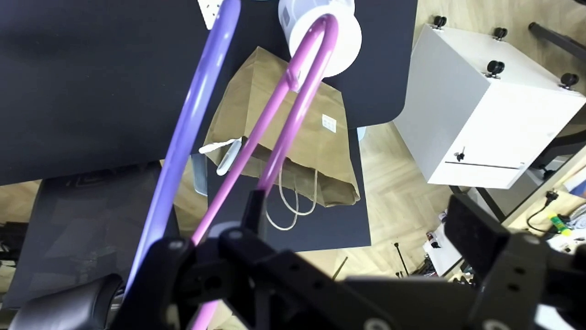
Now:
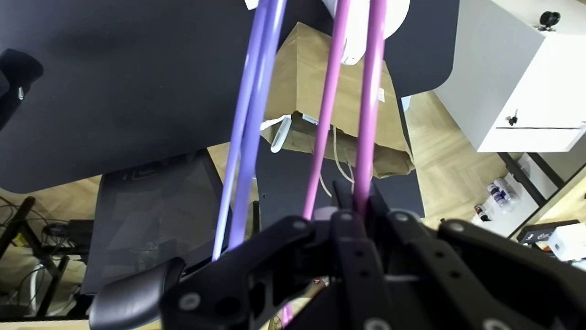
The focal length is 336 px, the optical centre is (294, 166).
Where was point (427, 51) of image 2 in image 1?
[381, 86]
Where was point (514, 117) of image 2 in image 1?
[462, 154]
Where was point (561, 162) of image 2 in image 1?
[503, 198]
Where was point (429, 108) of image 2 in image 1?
[388, 136]
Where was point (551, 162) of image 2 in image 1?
[495, 196]
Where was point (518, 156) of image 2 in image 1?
[466, 189]
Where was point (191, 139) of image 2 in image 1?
[140, 150]
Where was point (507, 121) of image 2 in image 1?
[455, 157]
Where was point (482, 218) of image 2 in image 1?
[433, 244]
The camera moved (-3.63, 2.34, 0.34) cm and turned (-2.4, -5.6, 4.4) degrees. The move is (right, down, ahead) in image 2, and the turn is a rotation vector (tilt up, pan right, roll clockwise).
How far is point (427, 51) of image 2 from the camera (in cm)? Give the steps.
Match in image 1: (381, 86)
Lens distortion: small
Corrected for the turn = (381, 86) rotated by (2.4, 5.6, -4.4) degrees = (411, 60)
Shift in x = 411 - 427 = -16 px
Pixels from centre = 411 - 294 = 117 px
Depth = (focal length * move right - pixels from centre * move ahead) / shift = (336 * (-3.63) - 117 * 0.34) / (-16) = (-1219.68 - 39.78) / (-16) = -1259.46 / (-16) = 78.7 cm
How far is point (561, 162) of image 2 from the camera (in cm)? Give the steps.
Match in image 1: (503, 198)
Lens distortion: small
Corrected for the turn = (503, 198) rotated by (2.4, 5.6, -4.4) degrees = (553, 167)
Shift in x = 553 - 561 = -8 px, too small to triangulate
Depth: about 166.1 cm
